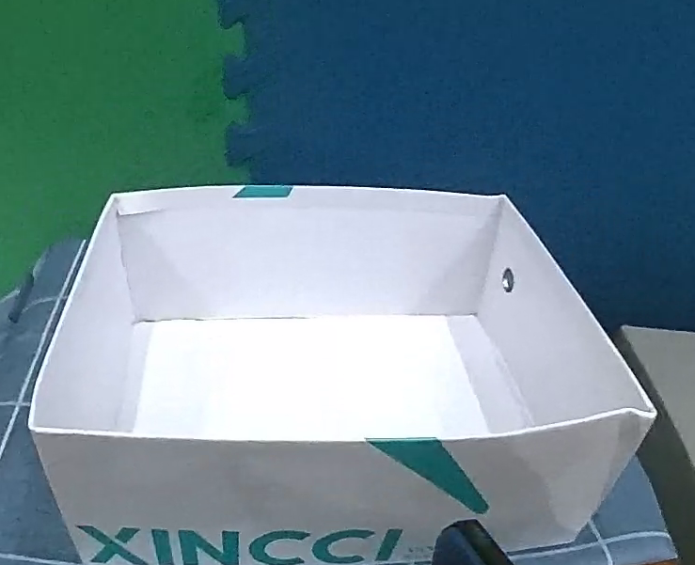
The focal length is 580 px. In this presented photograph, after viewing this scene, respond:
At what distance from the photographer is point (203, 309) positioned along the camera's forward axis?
442mm

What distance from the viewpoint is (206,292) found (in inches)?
17.10

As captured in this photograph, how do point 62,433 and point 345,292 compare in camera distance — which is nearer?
point 62,433

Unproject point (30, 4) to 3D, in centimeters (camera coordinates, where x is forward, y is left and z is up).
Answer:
(46.2, 28.7, 28.8)

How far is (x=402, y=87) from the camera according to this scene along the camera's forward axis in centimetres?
55.1

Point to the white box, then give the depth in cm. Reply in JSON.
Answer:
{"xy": [317, 471], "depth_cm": 23.0}

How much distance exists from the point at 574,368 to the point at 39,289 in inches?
17.08

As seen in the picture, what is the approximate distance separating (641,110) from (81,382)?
610 millimetres

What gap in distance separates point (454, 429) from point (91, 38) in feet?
1.565

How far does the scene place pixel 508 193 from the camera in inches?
24.43

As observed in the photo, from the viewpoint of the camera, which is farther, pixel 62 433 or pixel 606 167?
pixel 606 167

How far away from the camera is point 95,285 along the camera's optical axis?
320 millimetres

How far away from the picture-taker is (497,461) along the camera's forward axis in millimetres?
243

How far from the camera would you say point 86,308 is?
0.989 feet

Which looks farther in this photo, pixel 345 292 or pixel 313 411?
pixel 345 292

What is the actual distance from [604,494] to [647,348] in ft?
1.035

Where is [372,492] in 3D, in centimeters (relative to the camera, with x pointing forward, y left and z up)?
(24.4, -1.4, -9.1)

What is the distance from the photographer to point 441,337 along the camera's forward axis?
46.5cm
